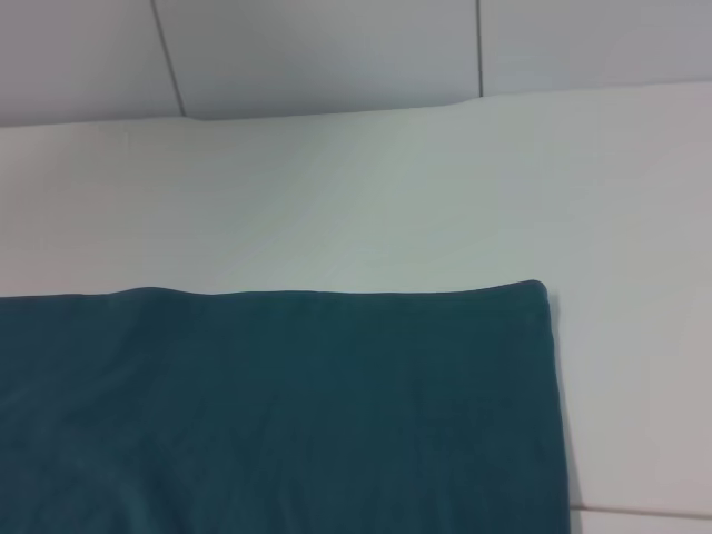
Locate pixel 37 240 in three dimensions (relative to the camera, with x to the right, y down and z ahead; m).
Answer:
(-0.306, -0.027, 0.639)

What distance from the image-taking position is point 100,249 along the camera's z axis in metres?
0.605

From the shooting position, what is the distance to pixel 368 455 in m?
0.351

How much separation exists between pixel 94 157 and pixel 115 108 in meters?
0.131

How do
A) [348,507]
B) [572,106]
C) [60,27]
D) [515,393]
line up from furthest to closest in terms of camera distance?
[60,27], [572,106], [515,393], [348,507]

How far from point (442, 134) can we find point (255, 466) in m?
0.488

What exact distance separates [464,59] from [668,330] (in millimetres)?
486

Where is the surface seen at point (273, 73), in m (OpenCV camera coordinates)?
(-0.112, -0.244, 0.844)

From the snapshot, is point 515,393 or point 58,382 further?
point 58,382

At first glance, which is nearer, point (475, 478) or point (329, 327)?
point (475, 478)

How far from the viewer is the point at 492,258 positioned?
1.656 feet

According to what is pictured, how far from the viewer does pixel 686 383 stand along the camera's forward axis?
36.9 cm

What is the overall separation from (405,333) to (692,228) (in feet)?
0.785

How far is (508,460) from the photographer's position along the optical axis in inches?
13.24

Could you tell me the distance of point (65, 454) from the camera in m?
0.383

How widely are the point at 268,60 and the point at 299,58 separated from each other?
40 mm

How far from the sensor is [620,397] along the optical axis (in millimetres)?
365

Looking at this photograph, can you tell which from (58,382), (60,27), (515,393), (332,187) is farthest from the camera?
(60,27)

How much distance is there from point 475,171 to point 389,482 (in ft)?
1.257

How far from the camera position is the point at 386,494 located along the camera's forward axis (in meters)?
0.328

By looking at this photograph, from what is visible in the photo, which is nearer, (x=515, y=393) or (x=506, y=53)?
(x=515, y=393)

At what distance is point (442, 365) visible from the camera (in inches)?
15.97

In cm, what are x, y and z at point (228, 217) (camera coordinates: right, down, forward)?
(-12.5, -4.9, 62.8)
